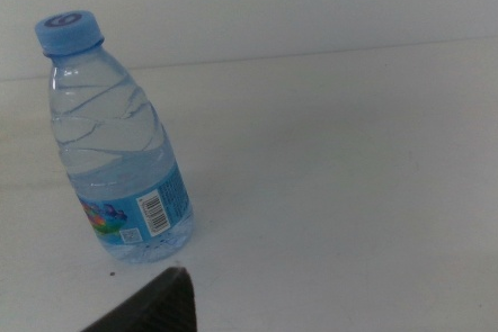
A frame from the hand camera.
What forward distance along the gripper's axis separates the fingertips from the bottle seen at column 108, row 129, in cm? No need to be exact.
19 centimeters
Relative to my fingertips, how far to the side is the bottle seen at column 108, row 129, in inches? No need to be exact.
5 inches to the left
